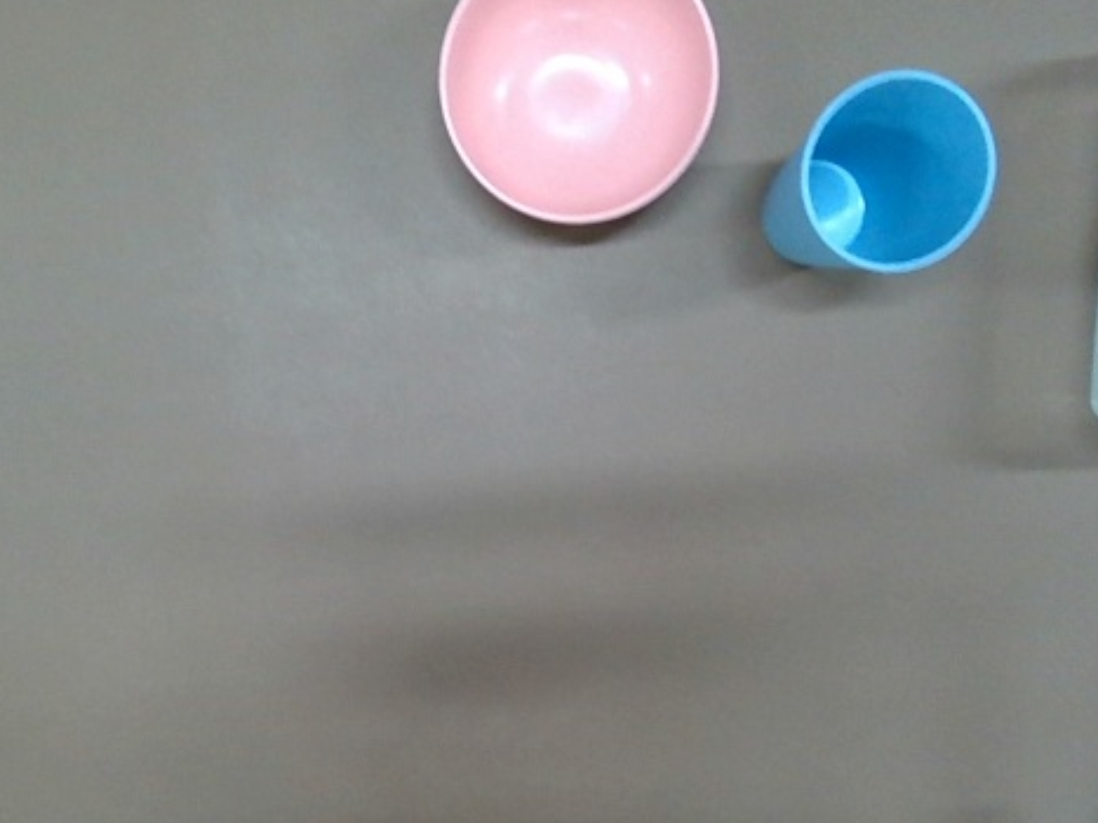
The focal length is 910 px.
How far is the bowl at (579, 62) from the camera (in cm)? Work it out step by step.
Physical size ≈ 13.3 cm
Edges: (440, 90), (715, 90)
Apparent size = 715 − 440 = 275 px
Distance from the camera = focal length × physical size / apparent size = 910 × 13.3 / 275 = 44.0 cm
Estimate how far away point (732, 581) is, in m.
0.533
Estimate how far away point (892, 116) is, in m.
0.419
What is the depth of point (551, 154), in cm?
48.5
